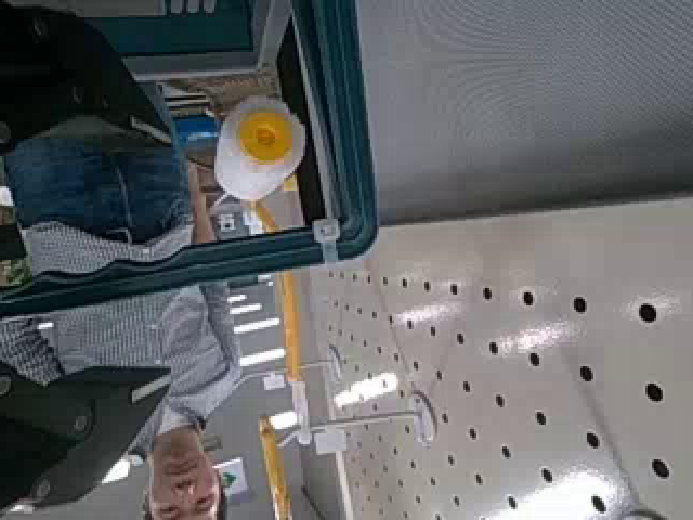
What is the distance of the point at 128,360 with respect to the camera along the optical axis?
116.3 centimetres

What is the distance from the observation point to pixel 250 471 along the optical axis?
3.728 meters

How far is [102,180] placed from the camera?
1.116 m

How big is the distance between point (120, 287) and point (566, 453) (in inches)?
7.68

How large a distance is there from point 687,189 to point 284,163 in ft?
0.599

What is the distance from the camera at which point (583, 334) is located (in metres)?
0.186

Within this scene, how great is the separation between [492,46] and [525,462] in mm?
220

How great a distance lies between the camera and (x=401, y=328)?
1.103 ft

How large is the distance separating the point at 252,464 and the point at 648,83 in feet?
13.227

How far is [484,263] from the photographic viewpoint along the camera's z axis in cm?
23.9

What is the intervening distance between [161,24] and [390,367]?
0.905ft

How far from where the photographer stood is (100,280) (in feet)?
0.486

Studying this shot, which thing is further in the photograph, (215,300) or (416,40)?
(215,300)

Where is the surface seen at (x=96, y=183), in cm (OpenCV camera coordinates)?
(-57.0, -17.6, 110.6)

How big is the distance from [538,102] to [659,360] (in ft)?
0.439

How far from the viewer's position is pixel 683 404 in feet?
0.497

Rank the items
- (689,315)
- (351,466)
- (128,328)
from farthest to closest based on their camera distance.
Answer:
(128,328)
(351,466)
(689,315)

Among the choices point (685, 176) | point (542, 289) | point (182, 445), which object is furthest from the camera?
point (182, 445)

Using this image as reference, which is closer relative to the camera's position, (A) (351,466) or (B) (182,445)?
(A) (351,466)

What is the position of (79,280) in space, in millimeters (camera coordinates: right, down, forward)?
(-82, 6, 148)

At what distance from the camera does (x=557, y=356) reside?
20.2cm

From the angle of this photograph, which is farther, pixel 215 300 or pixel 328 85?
pixel 215 300

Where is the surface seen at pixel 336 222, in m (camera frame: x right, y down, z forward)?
(-0.003, -0.012, 0.152)
